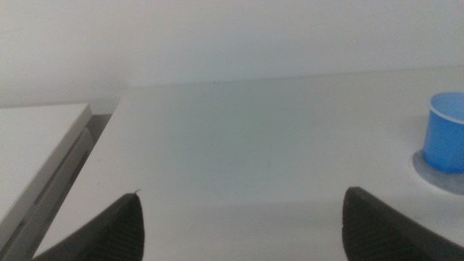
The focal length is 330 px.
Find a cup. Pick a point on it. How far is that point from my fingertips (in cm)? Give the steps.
Where the fingertips would meet: at (245, 211), depth ≈ 11.9 cm
Cup: at (444, 143), depth ≈ 35.5 cm
Forward = object depth - fingertip depth = 35.5 - 11.9 = 23.6 cm
Right of the fingertips ≈ 22.1 cm
Down from the fingertips ≈ -1.6 cm
Total distance = √(forward² + right² + down²) = √(23.6² + 22.1² + (-1.6)²) = 32.4 cm
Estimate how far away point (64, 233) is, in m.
0.345
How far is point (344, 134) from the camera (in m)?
0.456
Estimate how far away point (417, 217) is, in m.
0.327
